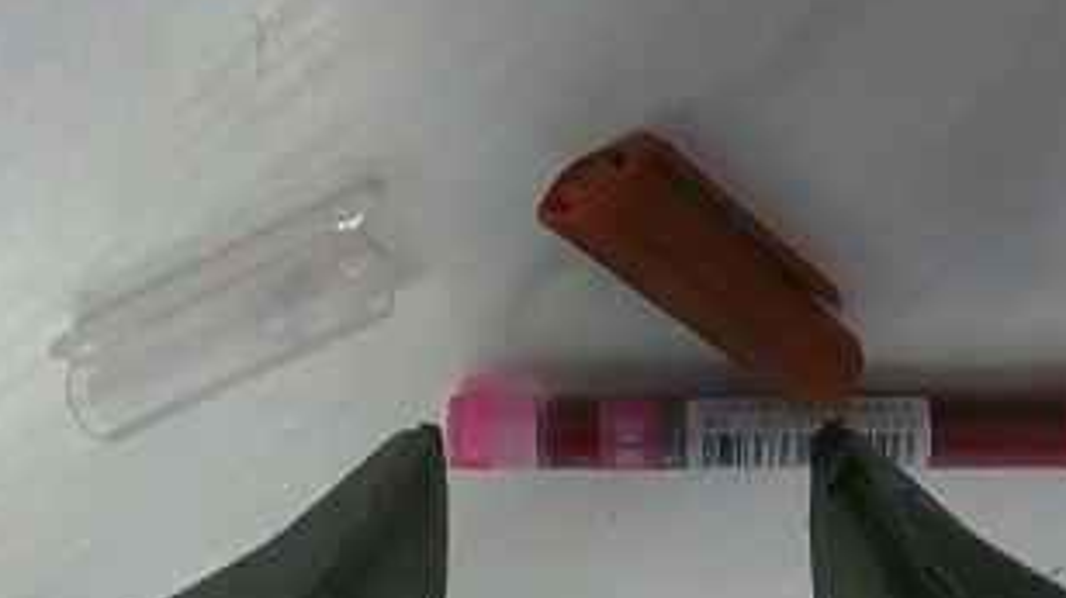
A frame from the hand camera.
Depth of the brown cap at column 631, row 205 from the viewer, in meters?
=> 0.142m.
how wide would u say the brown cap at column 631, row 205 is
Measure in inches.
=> 0.5in.
